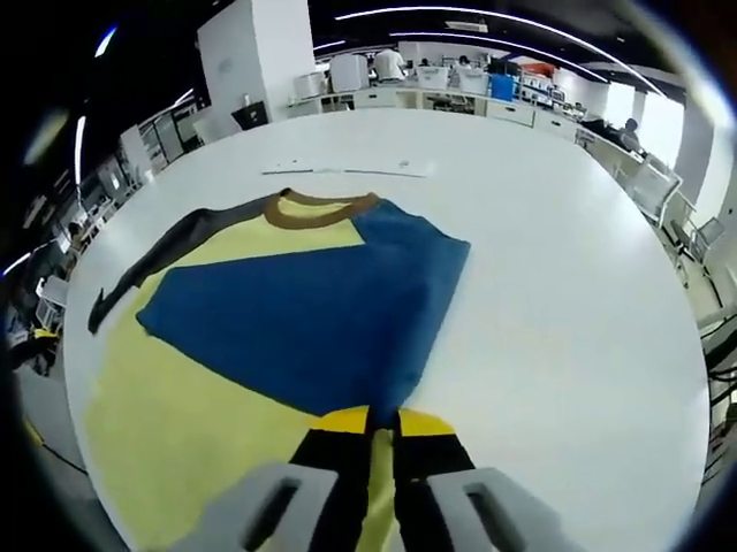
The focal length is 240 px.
How far away from the viewer does point [516, 411] sit? Answer: 10.9cm
does point [445, 434] exceed 5.1cm in distance from the camera
(yes/no) Answer: Yes
Give me the range from the camera to point [355, 99]. Answer: 162.0cm
How far is point [488, 480] from me, looking through this camera? Answer: 5.0cm
Given point [516, 254] and point [403, 197], return the one farther from the camera. Answer: Point [403, 197]
Less than 20cm between the lens and point [488, 390]? (yes/no) Answer: Yes
For the log: distance between point [403, 197] and point [516, 411]? Answer: 22.7cm
